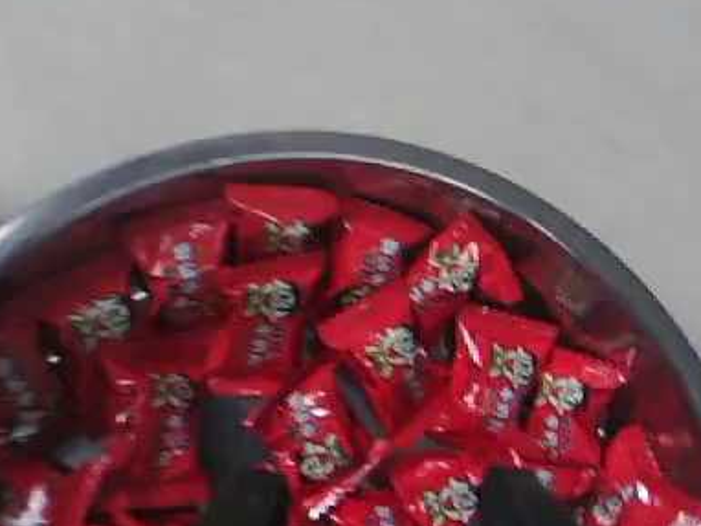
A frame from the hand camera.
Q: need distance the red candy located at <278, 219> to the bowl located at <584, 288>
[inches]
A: ~3.4 inches.
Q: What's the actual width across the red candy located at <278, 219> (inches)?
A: ~1.0 inches.
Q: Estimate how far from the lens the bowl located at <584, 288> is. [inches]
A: ~9.9 inches.
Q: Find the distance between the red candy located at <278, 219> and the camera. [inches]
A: ~9.3 inches.
